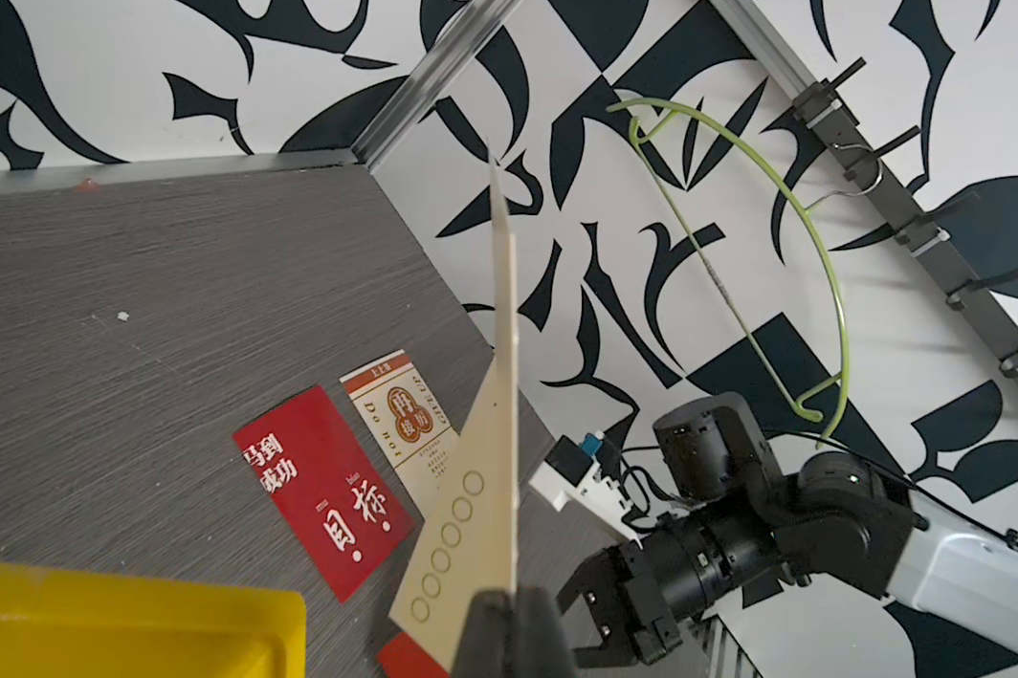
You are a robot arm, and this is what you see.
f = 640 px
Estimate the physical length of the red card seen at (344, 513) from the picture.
~143 mm
